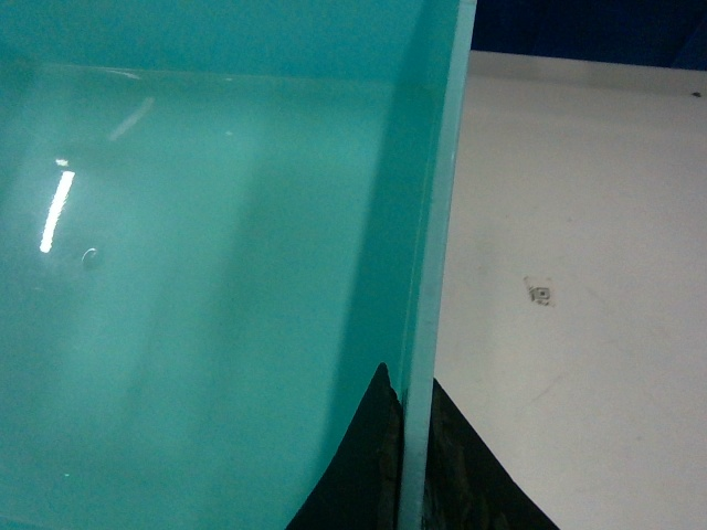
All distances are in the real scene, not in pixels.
Please give distance of the spot at (231, 55) from the spot at (305, 141). Tell me briefly.
Somewhere around 2 inches.
From where this photo was taken, how far away is the spot at (72, 428)? Tell me briefly.
Around 7 inches.
quick q: the spot at (305, 141) under 4 inches from the cam?
no
